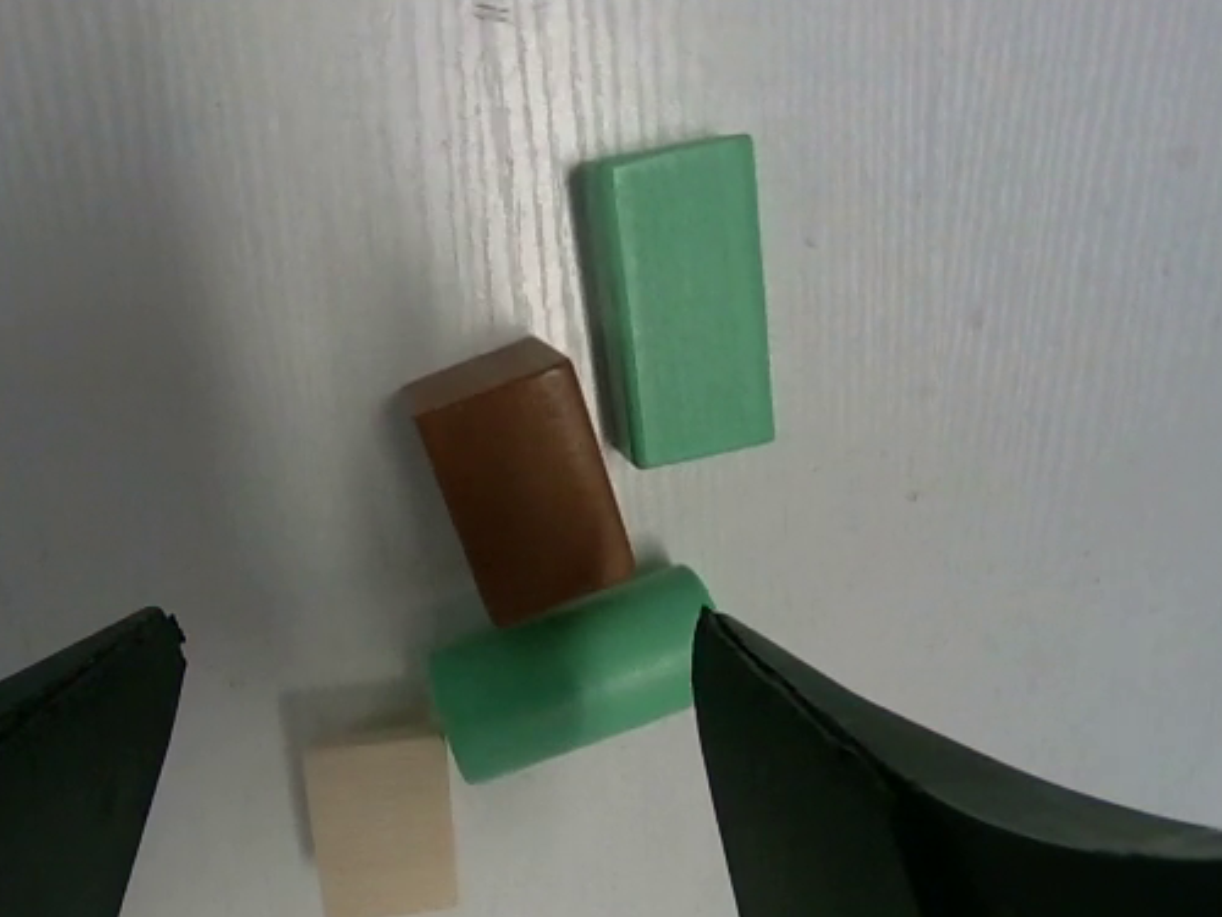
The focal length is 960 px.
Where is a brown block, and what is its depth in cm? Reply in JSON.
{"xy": [524, 478], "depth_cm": 17.3}
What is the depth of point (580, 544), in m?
0.179
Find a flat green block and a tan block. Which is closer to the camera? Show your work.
Flat green block: pixel (670, 297), depth ≈ 18.1 cm
Tan block: pixel (380, 827), depth ≈ 20.2 cm
Comparison: 18.1 < 20.2
Closer to the camera: flat green block
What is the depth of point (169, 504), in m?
0.194
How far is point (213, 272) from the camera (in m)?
0.181
